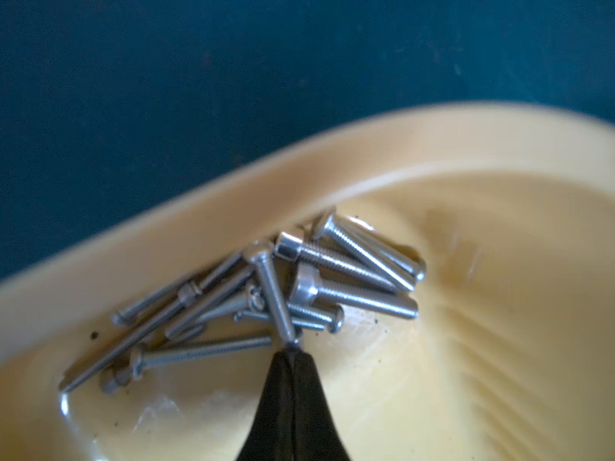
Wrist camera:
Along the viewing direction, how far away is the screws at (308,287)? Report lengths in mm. 81 millimeters
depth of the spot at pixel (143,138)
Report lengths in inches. 2.8 inches
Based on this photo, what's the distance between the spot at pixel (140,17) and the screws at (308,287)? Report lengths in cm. 8.5 centimeters
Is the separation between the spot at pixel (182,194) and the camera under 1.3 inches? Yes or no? No
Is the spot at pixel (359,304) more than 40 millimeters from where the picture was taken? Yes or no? Yes
